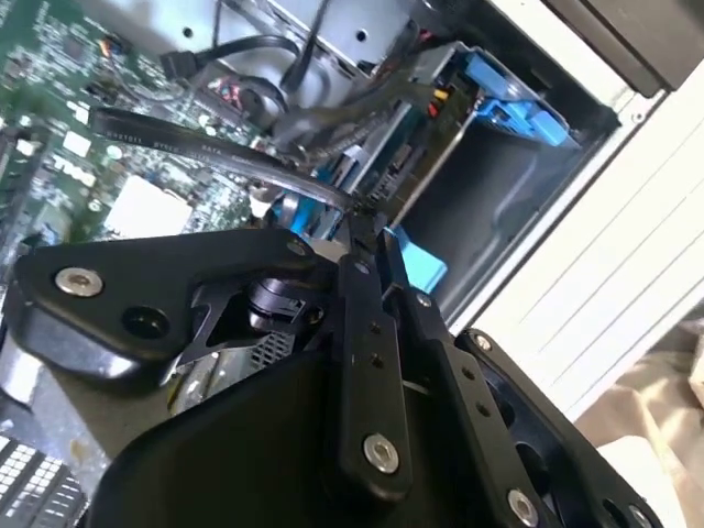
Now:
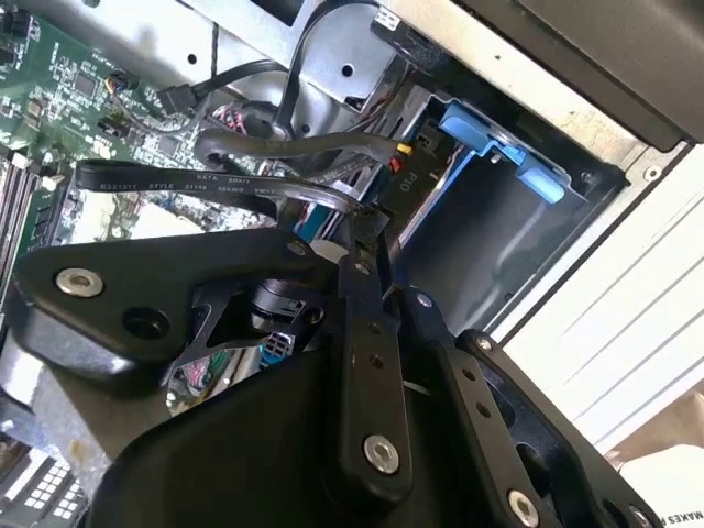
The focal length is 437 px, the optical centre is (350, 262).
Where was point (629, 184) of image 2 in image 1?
[620, 125]
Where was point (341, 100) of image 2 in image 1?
[354, 64]
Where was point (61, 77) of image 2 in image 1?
[47, 38]
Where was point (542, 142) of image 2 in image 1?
[550, 87]
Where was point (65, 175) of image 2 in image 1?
[42, 141]
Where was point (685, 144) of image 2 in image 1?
[664, 91]
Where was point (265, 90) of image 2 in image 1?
[260, 68]
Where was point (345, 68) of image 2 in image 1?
[360, 34]
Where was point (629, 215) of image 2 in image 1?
[619, 154]
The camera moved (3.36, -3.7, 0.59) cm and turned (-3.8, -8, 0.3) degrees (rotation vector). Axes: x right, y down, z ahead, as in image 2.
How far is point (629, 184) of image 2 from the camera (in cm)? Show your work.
In image 1: (620, 125)
Lens distortion: small
With the camera's turn undone = (620, 125) rotated by (3.8, 8, -0.3) degrees = (721, 74)
Shift in y = 74 - 184 = -110 px
Pixels from centre = 74 - 262 = -188 px
Depth = (focal length * move down - pixels from centre * move ahead) / shift = (437 * (-3.7) - (-188) * 0.59) / (-110) = (-1616.9 - (-110.92)) / (-110) = -1505.98 / (-110) = 13.7 cm
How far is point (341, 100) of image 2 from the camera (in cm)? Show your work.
In image 1: (354, 64)
Lens distortion: small
With the camera's turn undone = (354, 64) rotated by (3.8, 8, -0.3) degrees = (416, 25)
Shift in x = 416 - 341 = 75 px
Pixels from centre = 416 - 350 = 66 px
Depth = (focal length * move right - pixels from centre * move ahead) / shift = (437 * 3.36 - 66 * 0.59) / 75 = (1468.32 - 38.94) / 75 = 1429.38 / 75 = 19.1 cm
